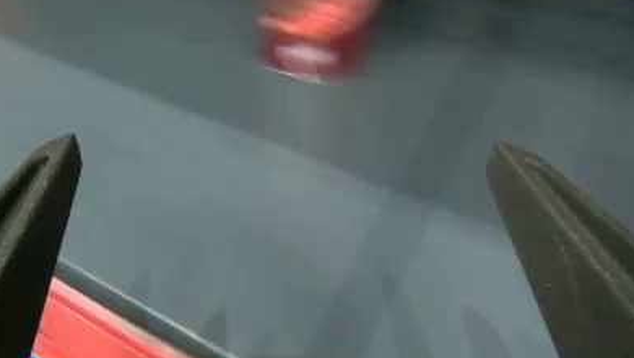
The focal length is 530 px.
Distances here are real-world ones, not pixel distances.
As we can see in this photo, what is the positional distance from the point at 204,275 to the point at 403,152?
0.14 metres

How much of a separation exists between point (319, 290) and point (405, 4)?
0.25 metres

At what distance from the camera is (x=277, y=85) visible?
35.4 cm

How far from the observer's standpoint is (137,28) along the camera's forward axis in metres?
0.39

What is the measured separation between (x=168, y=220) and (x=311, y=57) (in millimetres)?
153

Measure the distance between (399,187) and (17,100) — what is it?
24.3cm

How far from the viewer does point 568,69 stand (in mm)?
387

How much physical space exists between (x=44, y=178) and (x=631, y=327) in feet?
0.33

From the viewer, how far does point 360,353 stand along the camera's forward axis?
0.736 ft

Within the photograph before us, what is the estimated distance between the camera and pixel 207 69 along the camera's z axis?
0.36 m

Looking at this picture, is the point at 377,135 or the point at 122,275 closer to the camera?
the point at 122,275

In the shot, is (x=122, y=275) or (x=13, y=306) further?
(x=122, y=275)

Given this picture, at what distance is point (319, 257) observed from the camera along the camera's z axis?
0.26 m

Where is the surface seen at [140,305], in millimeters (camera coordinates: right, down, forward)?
(-78, 56, 229)

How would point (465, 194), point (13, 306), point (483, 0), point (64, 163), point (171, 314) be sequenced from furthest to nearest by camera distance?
1. point (483, 0)
2. point (465, 194)
3. point (171, 314)
4. point (64, 163)
5. point (13, 306)

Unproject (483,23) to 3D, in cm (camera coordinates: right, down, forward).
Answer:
(11.7, -11.1, 39.2)

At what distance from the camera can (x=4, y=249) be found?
0.262 feet

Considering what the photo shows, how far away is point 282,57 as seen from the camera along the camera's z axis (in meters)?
0.35

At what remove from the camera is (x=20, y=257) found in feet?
0.28

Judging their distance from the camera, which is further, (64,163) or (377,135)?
(377,135)

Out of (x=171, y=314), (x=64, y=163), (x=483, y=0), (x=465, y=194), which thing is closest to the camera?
(x=64, y=163)

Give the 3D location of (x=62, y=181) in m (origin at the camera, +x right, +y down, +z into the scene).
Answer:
(-0.052, 0.001, 0.103)

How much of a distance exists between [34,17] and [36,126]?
14.4 centimetres
